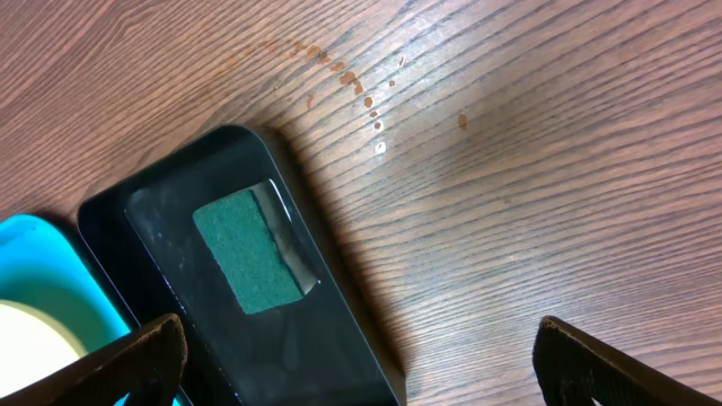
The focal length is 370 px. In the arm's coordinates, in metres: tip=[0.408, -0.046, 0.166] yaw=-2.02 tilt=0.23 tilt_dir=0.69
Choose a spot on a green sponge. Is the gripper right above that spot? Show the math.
Green sponge: pixel (231, 226)
Spot straight below the gripper: (411, 172)
Gap right in the picture: about -0.124 m
Gap up in the picture: about -0.040 m
Picture right, in the arm's axes = (cos(yaw), sin(yaw)) = (cos(-2.02), sin(-2.02)) = (-0.434, -0.901)
Picture up, in the arm's axes = (-sin(yaw), cos(yaw)) = (0.901, -0.434)
Move = gap right * picture right + gap up * picture up = -0.124 * (-0.434, -0.901) + (-0.040) * (0.901, -0.434) = (0.018, 0.129) m
Goal = tip + move = (0.408, -0.046) + (0.018, 0.129) = (0.426, 0.083) m
Distance to move = sqrt(0.018^2 + 0.129^2) = 0.130 m
Lined up (within 0.02 m)? 0.130 >= 0.02, so no
